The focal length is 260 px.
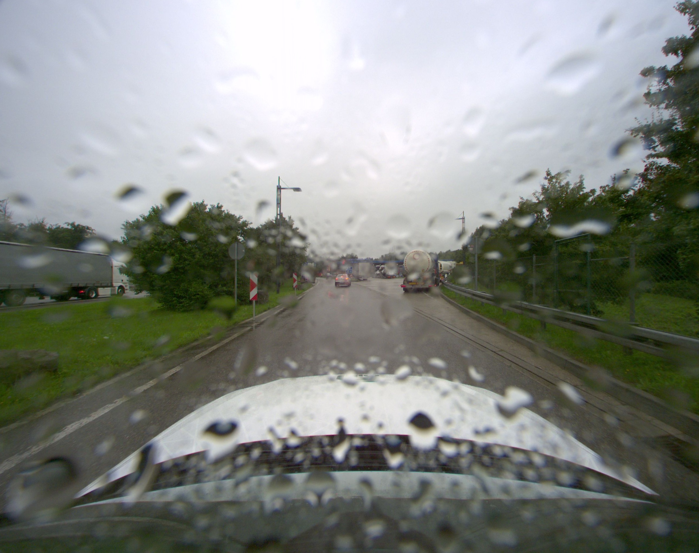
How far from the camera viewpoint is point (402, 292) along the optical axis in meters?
19.8

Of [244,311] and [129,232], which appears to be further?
[129,232]

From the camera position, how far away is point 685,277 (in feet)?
24.8

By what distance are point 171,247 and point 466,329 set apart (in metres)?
12.5

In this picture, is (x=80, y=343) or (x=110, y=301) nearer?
(x=80, y=343)

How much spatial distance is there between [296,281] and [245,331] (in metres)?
9.55

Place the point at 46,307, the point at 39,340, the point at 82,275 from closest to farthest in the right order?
1. the point at 39,340
2. the point at 46,307
3. the point at 82,275

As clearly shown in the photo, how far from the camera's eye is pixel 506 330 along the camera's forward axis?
6159mm

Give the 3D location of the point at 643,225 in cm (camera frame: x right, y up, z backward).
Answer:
(703, 120, -636)

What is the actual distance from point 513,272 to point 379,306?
48.8ft

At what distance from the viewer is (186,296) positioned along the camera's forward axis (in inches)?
474

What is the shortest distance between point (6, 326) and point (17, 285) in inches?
455

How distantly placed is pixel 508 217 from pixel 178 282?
21.5 meters

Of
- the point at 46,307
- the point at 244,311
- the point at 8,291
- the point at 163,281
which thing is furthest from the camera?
the point at 8,291

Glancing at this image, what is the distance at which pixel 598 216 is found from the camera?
16416 millimetres

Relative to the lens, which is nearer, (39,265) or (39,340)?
(39,340)

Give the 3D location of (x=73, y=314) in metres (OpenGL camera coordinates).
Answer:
(-14.25, -1.98, -13.26)

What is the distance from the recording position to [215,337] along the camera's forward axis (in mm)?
7409

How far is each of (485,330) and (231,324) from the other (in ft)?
24.3

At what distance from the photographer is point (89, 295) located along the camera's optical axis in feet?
74.2

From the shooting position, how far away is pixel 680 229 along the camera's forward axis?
4833mm

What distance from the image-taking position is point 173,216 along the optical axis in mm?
11521

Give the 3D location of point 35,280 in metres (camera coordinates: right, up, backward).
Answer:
(-21.88, -0.37, -17.94)
